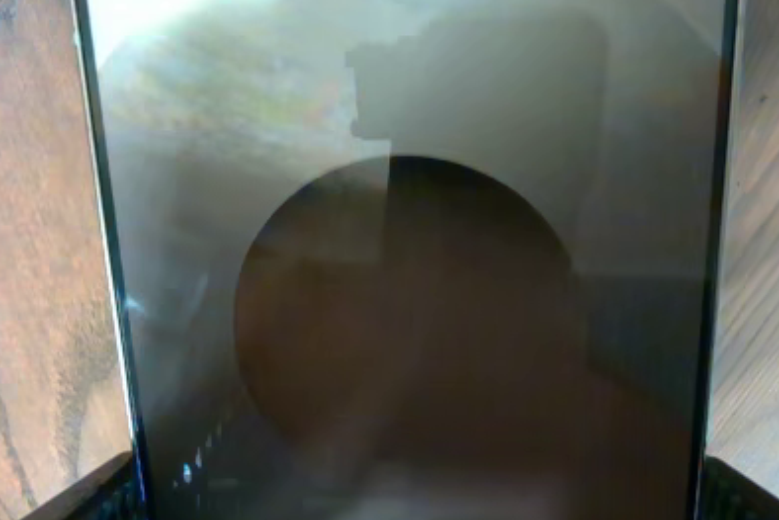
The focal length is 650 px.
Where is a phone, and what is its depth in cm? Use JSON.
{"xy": [410, 93], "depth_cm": 7.4}
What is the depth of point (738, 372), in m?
0.354
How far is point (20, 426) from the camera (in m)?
0.210
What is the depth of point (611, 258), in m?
0.079
